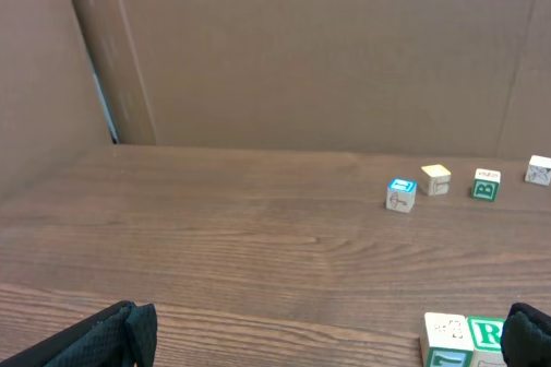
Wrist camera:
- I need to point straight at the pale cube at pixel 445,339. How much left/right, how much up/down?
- right by 93 mm / down by 127 mm
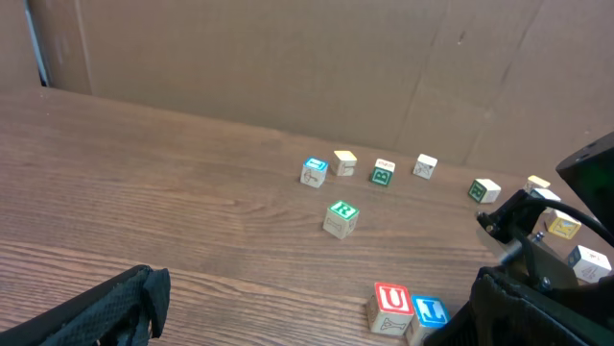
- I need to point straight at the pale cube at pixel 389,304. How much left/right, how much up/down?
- right by 70 mm / down by 145 mm
